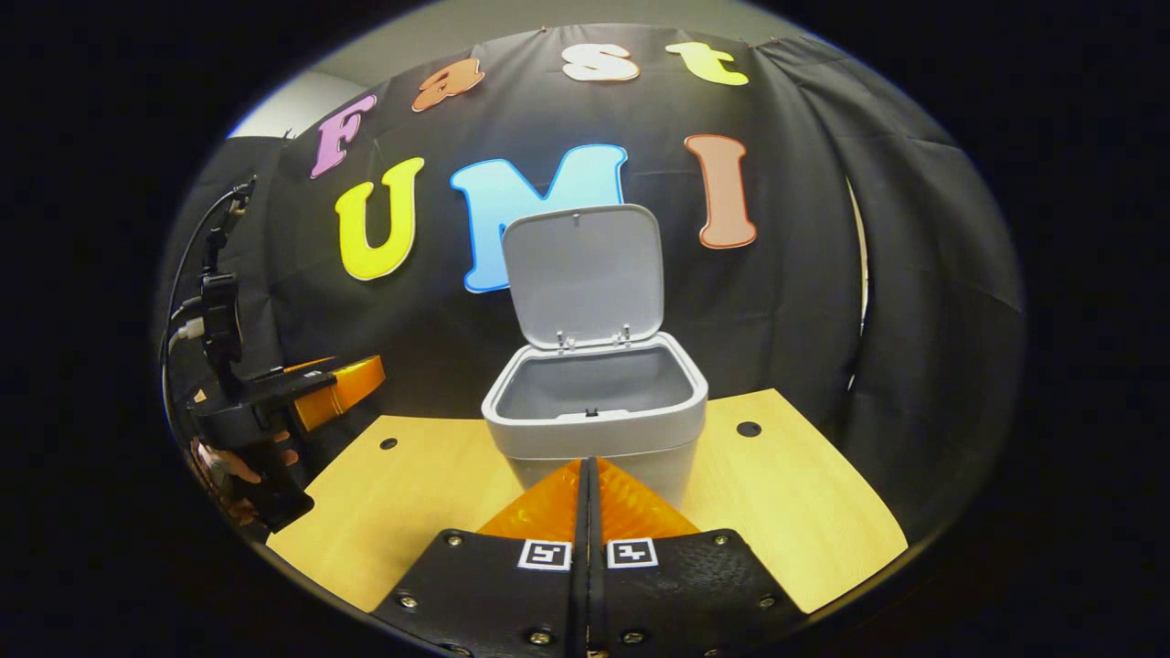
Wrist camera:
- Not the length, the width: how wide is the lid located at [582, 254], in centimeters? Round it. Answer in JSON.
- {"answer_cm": 19}
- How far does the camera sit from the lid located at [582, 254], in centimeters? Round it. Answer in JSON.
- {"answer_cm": 32}
